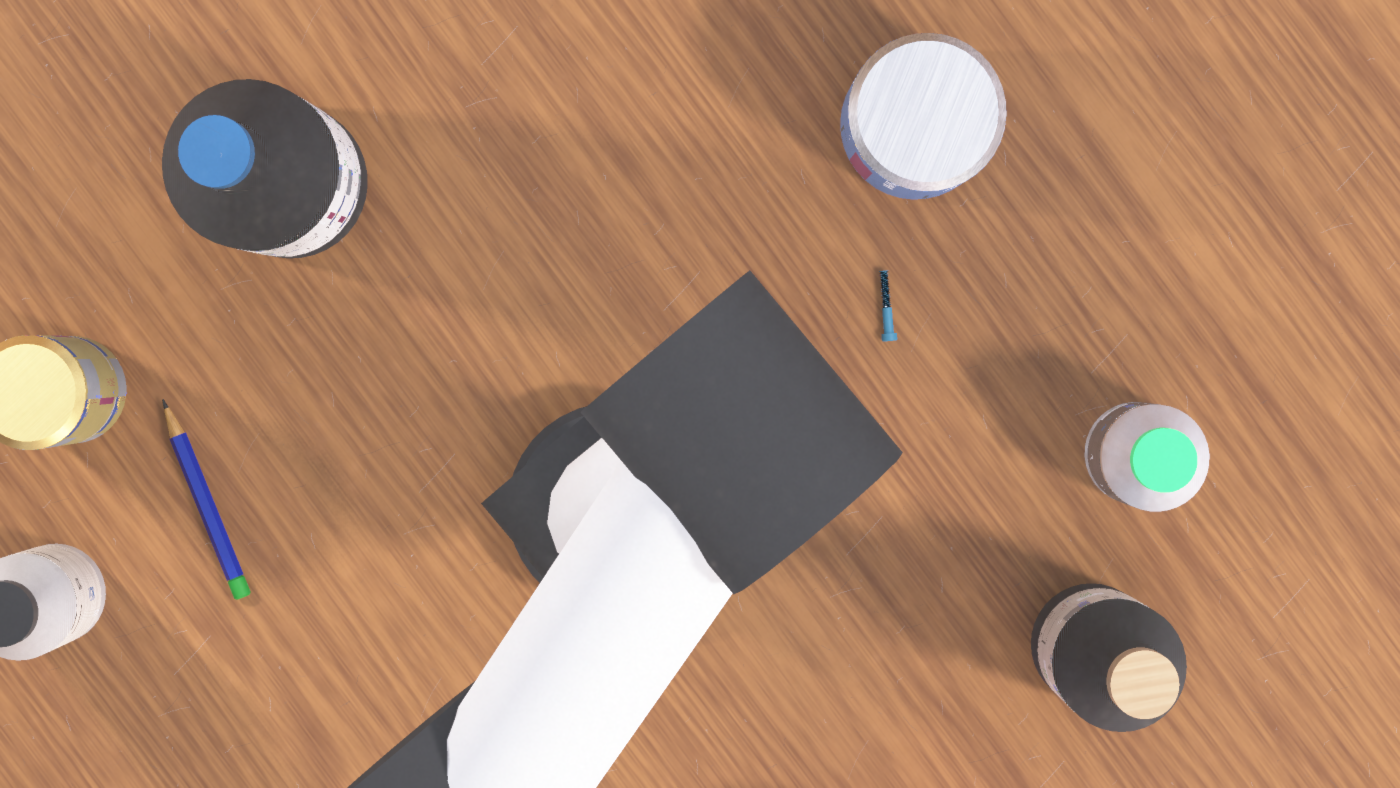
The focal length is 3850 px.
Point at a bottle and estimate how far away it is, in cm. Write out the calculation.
Pixel: (1109, 657)
Opposite edges: (1064, 701), (1153, 611)
Size in the image = sqrt((1153 - 1064)^2 + (701 - 611)^2) = 127 px
True size ≈ 5.8 cm
Distance = focal length * true size / size in the image = 3850 * 5.8 / 127 = 175.8 cm
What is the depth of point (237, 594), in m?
1.90
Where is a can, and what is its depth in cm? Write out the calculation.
Pixel: (923, 116)
Opposite edges: (886, 193), (962, 41)
Size in the image = sqrt((962 - 886)^2 + (193 - 41)^2) = 170 px
True size ≈ 8.4 cm
Distance = focal length * true size / size in the image = 3850 * 8.4 / 170 = 190.2 cm
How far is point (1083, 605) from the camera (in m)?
1.80
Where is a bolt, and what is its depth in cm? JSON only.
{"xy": [887, 310], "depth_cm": 190.1}
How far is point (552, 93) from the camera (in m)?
1.91
